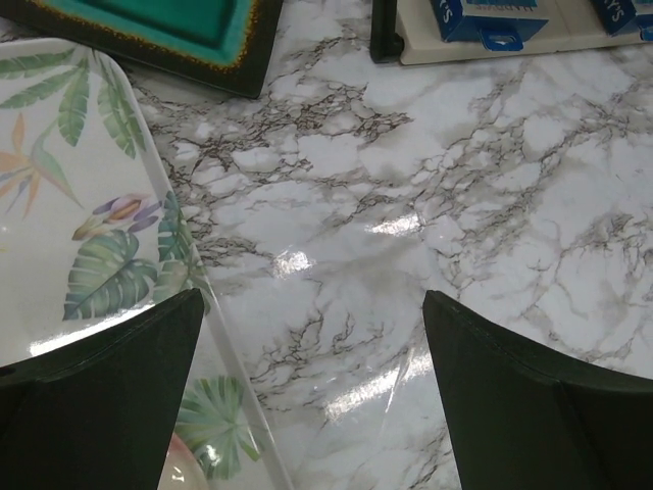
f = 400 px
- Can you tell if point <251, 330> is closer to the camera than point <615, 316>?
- Yes
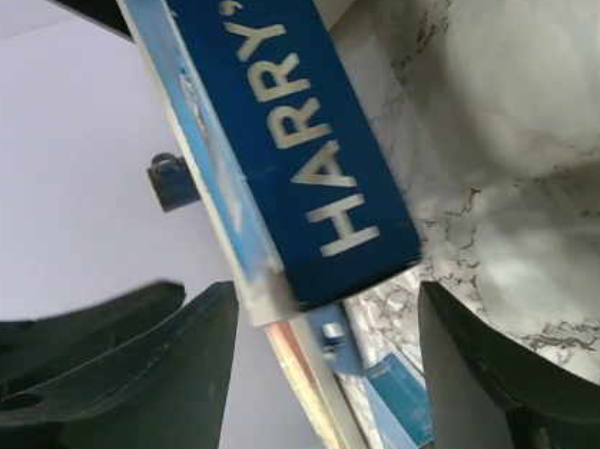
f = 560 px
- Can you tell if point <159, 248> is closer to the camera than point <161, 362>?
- No
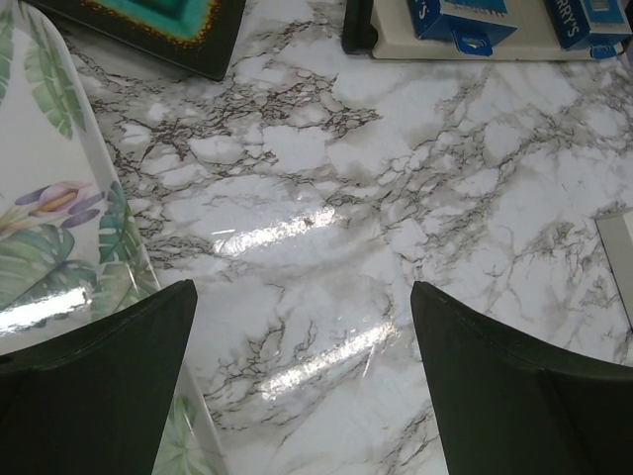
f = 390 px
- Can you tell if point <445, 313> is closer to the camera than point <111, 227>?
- Yes
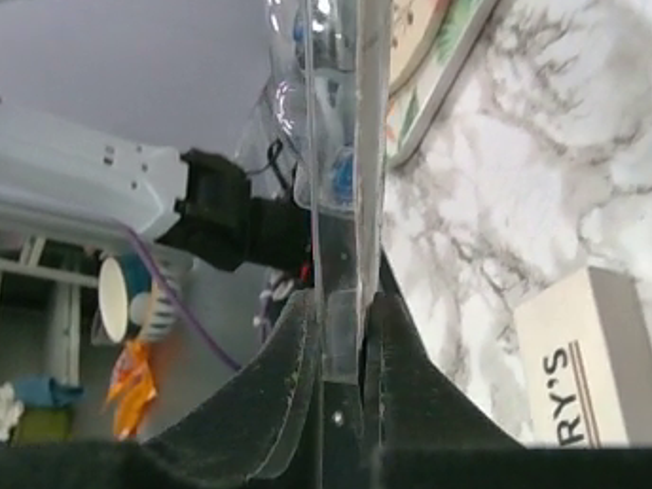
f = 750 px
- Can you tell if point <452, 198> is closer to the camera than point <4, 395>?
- Yes
